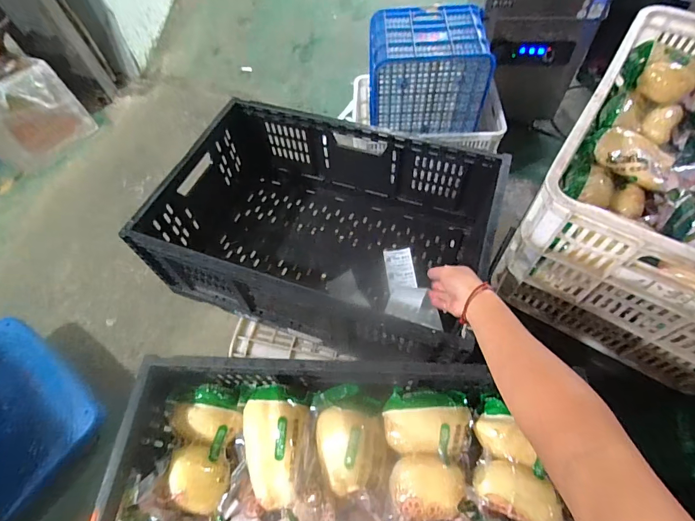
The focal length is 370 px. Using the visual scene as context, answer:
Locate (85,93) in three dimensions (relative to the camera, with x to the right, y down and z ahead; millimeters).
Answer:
(-1386, -886, 1954)

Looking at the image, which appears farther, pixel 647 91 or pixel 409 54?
pixel 409 54

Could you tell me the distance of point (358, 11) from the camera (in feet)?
7.573

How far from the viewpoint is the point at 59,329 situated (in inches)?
55.11

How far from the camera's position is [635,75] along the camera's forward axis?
2.387ft

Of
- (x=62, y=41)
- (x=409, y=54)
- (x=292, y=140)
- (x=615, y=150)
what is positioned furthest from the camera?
(x=62, y=41)

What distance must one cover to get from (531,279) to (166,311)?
4.221 ft

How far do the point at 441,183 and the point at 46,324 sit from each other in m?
1.531

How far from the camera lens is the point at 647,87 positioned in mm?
713

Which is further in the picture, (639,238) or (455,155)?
(455,155)

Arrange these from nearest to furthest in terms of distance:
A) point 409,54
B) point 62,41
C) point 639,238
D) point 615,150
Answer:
point 639,238
point 615,150
point 409,54
point 62,41

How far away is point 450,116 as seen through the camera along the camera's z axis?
133.4cm

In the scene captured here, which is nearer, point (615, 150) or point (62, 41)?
point (615, 150)

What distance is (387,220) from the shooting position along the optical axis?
865mm

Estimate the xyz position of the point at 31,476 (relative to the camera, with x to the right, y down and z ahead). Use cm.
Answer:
(-87.2, 59.6, 101.8)

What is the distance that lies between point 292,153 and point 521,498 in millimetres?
764

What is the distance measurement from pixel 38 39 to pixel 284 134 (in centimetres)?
175.7

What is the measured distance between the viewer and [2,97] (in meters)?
1.587

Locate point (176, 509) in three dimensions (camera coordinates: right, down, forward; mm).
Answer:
(-226, 329, 488)

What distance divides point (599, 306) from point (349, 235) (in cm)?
50.0

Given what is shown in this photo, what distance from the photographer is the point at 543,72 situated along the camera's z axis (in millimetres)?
1441

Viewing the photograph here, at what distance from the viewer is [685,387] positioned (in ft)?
2.076

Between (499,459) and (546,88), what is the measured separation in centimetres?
151.1
